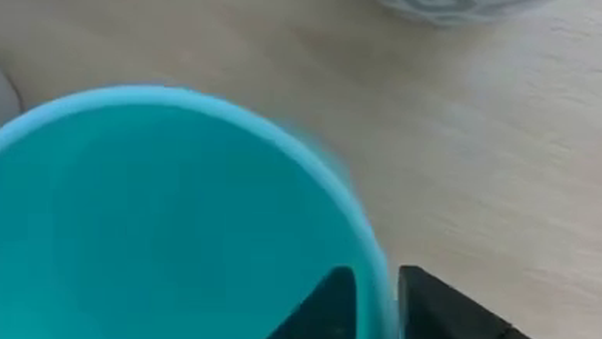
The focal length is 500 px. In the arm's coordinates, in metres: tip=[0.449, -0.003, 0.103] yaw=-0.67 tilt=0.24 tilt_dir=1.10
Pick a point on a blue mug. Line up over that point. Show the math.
Blue mug: pixel (124, 257)
Going straight down, the gripper lands at: (375, 283)
Offset right in the image ~ -0.070 m
Offset up in the image ~ -0.003 m
Image right, in the arm's axes = (cos(yaw), sin(yaw)) = (cos(-0.67), sin(-0.67)) = (0.784, -0.621)
Image up, in the arm's axes = (-sin(yaw), cos(yaw)) = (0.621, 0.784)
Move = offset right * image right + offset up * image up = -0.070 * (0.784, -0.621) + (-0.003) * (0.621, 0.784) = (-0.057, 0.041) m
Target = tip + move = (0.449, -0.003) + (-0.057, 0.041) = (0.392, 0.038) m
Distance to move = sqrt((-0.057)**2 + 0.041**2) = 0.070 m
Lined up to begin with (within 0.02 m)? 0.070 >= 0.02, so no
